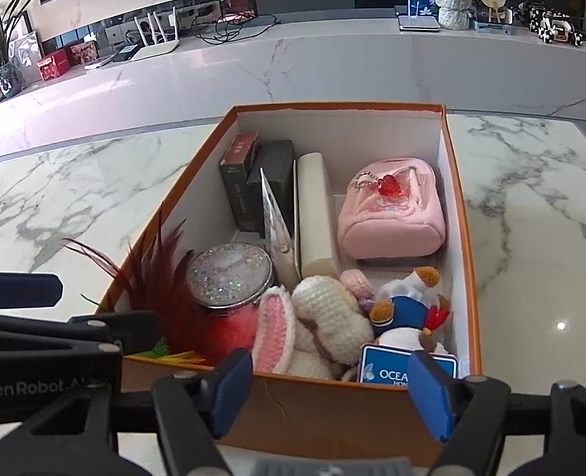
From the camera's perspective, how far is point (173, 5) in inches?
62.07

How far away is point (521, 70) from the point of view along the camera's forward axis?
128.5 cm

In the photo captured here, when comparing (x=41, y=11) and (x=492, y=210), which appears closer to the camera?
(x=492, y=210)

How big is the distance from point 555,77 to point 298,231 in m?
1.467

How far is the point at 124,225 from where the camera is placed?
49.5 cm

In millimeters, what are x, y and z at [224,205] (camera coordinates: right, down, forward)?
(-68, -32, 407)

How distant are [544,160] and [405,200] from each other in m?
0.277

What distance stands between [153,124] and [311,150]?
1.489 metres

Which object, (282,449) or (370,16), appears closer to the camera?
(282,449)

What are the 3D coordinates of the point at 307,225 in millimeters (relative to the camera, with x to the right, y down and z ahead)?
(12, -10, 351)

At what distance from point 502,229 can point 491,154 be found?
0.154m

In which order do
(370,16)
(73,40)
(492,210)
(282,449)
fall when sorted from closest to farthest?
(282,449) < (492,210) < (370,16) < (73,40)

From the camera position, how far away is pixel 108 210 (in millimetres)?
528

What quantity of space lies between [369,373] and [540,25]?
1650mm

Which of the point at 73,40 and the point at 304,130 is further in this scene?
the point at 73,40

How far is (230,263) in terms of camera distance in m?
0.327

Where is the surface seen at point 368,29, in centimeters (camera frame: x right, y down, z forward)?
(26.1, -76.9, 137.9)

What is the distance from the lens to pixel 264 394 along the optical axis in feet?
0.651

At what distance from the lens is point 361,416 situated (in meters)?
0.195

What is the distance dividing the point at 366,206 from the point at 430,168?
7.8cm

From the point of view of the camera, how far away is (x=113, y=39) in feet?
5.604

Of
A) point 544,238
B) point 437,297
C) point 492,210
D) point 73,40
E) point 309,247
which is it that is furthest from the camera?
point 73,40

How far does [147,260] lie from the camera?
0.276 m
